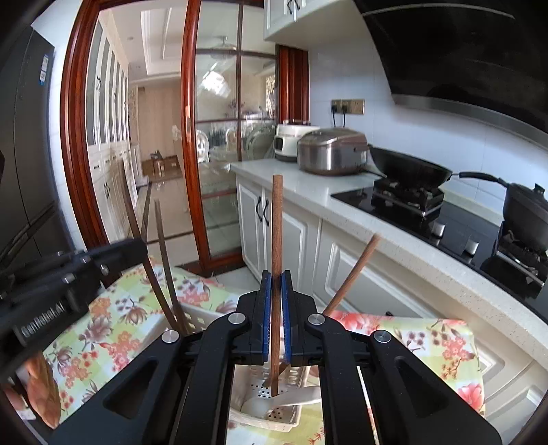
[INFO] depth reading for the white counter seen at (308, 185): 779 mm
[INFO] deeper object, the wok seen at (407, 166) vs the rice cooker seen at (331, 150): The rice cooker
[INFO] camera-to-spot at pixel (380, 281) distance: 492 mm
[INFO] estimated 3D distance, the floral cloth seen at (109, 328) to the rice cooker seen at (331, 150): 960 mm
